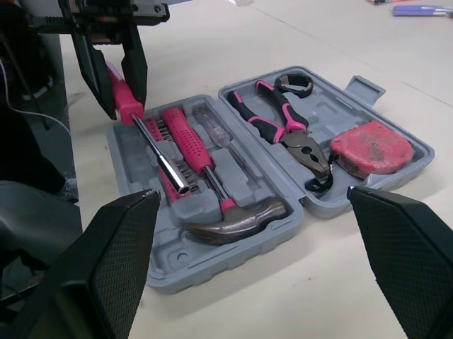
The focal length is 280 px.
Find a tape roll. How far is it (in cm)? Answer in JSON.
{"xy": [294, 83], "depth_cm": 34.9}
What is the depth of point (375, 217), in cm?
8.4
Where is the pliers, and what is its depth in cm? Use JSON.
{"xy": [284, 131], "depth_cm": 27.7}
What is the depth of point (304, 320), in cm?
16.5
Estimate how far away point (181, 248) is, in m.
0.198
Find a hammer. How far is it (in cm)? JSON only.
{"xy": [191, 149], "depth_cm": 26.0}
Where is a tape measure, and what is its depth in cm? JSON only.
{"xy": [371, 149], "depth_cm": 23.7}
